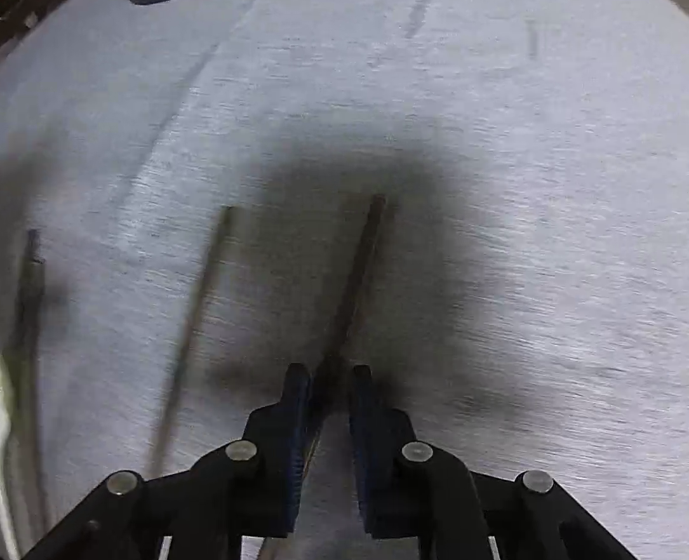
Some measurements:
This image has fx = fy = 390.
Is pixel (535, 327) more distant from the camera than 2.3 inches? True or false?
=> True.
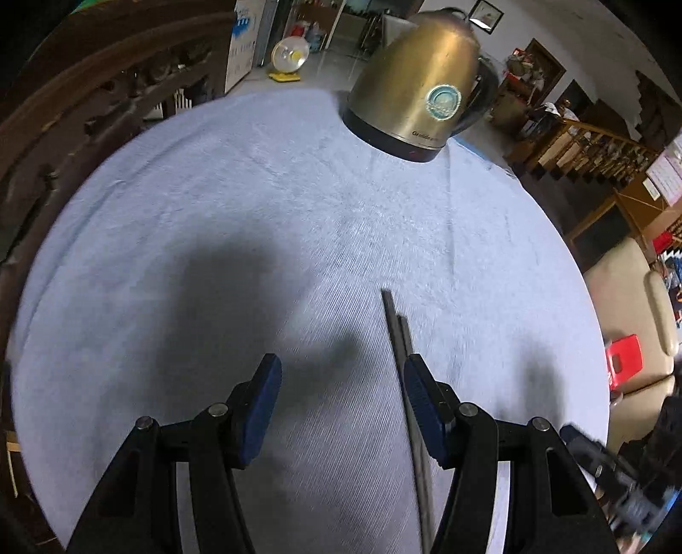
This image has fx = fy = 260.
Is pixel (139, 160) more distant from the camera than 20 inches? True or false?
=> False.
